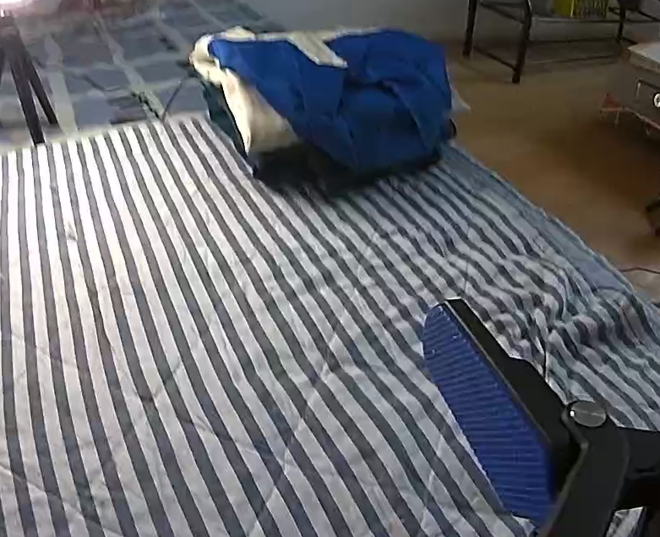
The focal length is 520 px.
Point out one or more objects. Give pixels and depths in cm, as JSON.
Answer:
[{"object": "striped quilt", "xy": [166, 379], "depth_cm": 38.6}]

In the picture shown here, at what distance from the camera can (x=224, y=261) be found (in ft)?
1.648

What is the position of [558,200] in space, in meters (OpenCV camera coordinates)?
(0.612, -0.144, 1.274)

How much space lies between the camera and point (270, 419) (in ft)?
1.240

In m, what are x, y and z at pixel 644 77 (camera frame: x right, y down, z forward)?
(1.107, -0.542, 1.437)

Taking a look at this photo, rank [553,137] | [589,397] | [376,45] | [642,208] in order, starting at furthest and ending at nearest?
[553,137]
[642,208]
[376,45]
[589,397]

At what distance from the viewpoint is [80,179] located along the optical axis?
1.875ft

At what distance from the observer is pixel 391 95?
2.051 ft

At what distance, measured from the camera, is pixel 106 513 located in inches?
11.55

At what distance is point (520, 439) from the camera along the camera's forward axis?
0.275 ft

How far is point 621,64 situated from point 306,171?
1494mm

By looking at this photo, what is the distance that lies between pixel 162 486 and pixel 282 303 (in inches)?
8.00

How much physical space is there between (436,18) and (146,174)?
198.0 centimetres

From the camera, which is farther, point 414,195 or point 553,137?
point 553,137

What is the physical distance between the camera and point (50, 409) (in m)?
0.341

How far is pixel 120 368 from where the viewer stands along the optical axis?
1.265 feet

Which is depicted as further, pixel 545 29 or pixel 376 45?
pixel 545 29

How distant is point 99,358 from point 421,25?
2.165m
